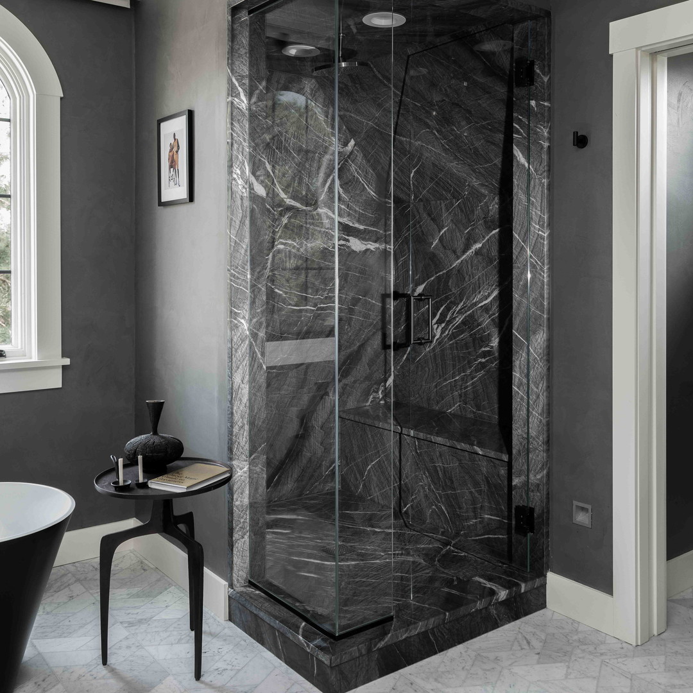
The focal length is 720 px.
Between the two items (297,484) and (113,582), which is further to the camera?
(113,582)

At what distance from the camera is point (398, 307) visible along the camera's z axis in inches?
108

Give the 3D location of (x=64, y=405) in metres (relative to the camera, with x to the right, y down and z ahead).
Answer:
(-1.30, 0.27, 3.31)

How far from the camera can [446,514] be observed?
316 cm

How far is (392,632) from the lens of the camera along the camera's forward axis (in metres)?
2.37

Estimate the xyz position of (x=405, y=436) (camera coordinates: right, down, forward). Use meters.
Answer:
(0.24, 0.37, 2.96)

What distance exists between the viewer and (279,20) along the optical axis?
2504 mm

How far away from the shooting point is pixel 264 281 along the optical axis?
266 cm

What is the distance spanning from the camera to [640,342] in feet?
8.29

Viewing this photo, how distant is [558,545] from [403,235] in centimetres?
137

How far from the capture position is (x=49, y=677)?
94.0 inches

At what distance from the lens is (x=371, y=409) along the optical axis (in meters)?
2.33

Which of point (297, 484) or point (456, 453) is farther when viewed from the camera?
point (456, 453)

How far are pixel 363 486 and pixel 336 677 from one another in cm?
59

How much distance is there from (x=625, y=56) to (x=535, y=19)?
16.8 inches

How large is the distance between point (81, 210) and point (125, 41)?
0.83 metres

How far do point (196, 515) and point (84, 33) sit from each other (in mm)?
2212

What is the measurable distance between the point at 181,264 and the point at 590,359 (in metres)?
1.70

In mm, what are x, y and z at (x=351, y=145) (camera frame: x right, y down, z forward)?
(17, -622, 2221)

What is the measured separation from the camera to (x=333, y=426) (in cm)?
230
